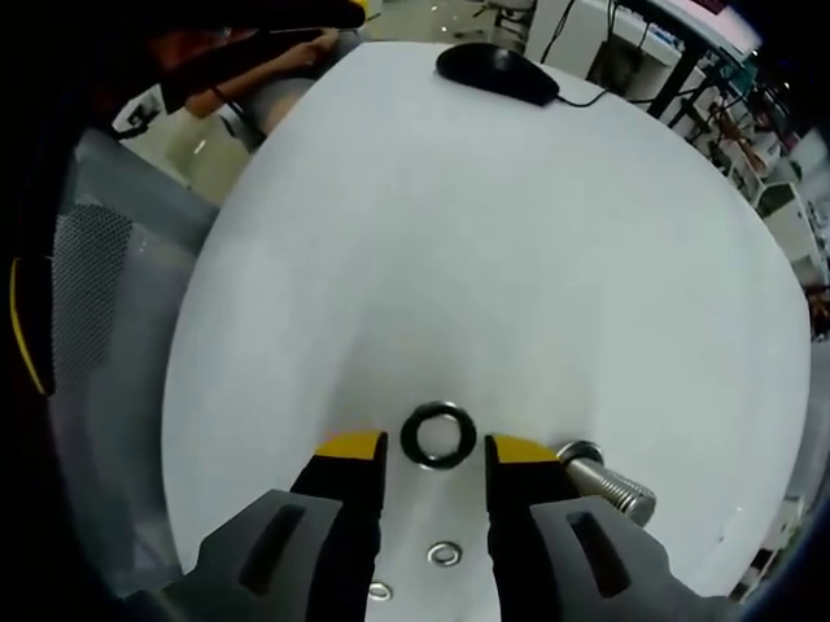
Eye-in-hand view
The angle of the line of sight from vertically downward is 13 degrees.
